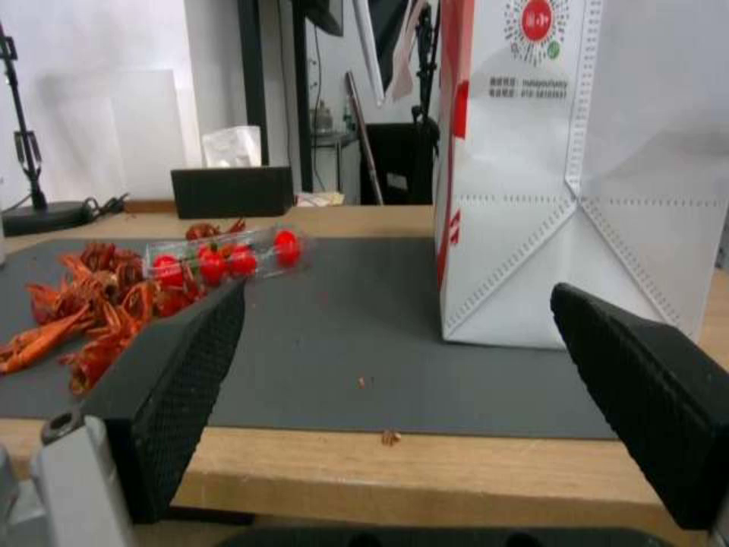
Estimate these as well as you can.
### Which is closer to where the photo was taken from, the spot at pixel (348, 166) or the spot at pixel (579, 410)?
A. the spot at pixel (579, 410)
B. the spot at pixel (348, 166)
A

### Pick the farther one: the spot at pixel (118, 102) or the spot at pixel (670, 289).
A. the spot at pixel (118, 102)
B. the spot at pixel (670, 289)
A

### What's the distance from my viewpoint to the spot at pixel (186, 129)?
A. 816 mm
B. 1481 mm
A

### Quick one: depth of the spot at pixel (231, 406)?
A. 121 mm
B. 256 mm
B

